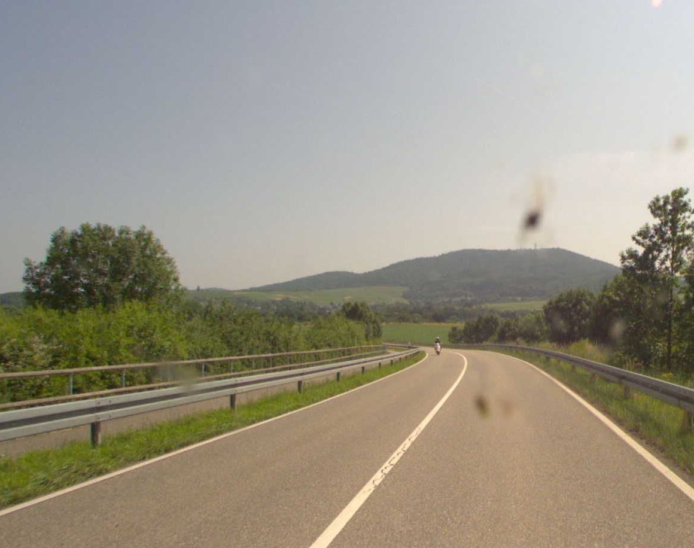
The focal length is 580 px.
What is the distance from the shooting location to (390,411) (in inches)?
467

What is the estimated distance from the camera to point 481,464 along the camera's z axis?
6335 mm

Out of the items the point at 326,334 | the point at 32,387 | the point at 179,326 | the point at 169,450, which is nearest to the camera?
the point at 169,450

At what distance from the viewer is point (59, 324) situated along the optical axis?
60.1ft

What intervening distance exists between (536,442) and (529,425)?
1.50 meters

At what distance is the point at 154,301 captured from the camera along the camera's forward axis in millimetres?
20648

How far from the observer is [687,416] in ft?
22.9

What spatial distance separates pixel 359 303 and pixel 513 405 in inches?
2113

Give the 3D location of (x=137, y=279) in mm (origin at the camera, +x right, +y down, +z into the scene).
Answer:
(-6606, 292, 21974)

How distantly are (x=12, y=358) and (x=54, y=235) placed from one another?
722 cm

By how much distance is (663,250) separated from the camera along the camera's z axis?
1930 centimetres

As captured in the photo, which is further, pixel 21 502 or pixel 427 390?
pixel 427 390

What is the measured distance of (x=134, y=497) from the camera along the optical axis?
237 inches

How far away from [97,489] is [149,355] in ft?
41.2

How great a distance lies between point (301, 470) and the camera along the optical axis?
667cm

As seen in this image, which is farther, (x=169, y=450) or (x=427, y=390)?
(x=427, y=390)

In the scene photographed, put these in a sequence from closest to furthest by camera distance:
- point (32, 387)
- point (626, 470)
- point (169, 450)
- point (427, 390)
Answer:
point (626, 470) → point (169, 450) → point (32, 387) → point (427, 390)

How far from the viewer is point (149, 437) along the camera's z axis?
8.95 metres

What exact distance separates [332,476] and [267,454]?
5.61 feet

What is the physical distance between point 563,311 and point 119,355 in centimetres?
3579

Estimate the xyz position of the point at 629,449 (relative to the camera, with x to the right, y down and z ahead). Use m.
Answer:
(3.50, 2.14, 6.48)

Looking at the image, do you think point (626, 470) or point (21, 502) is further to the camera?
point (21, 502)

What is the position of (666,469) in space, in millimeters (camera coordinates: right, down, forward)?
(3329, 2020, 5348)
